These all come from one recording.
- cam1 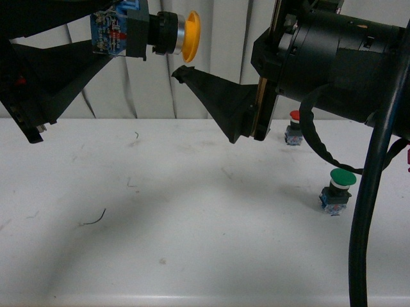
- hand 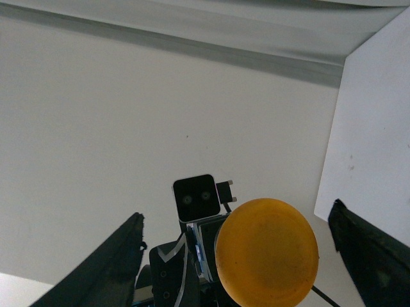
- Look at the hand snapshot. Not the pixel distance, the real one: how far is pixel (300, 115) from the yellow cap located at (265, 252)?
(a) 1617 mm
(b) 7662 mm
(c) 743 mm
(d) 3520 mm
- c
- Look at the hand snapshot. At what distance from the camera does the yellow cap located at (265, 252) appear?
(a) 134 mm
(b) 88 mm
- b
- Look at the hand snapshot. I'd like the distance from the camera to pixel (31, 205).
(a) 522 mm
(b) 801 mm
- b
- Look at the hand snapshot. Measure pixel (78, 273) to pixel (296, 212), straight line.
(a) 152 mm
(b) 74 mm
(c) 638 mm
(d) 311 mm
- b
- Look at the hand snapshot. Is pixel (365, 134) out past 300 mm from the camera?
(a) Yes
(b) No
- a
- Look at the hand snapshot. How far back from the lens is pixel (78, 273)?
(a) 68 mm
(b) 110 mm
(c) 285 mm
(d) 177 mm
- a
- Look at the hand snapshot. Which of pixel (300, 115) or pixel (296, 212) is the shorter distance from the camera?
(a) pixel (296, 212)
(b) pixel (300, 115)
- a
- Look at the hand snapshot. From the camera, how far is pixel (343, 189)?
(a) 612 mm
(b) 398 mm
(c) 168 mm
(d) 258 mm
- a
